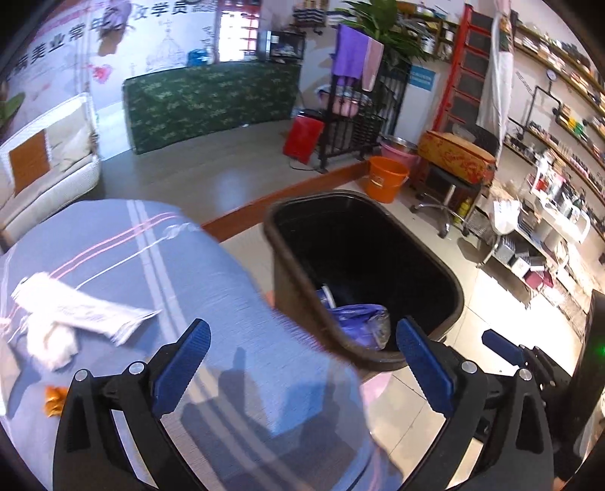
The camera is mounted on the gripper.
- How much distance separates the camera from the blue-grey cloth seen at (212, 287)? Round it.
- 18 cm
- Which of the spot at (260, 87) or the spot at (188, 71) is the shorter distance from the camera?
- The spot at (188, 71)
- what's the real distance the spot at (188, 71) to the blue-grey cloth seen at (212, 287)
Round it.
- 212 cm
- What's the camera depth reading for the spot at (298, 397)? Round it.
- 12 cm
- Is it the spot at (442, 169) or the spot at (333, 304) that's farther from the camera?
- The spot at (442, 169)
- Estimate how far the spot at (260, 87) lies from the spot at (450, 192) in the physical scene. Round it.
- 199 cm
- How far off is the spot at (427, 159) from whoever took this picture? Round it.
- 120 cm
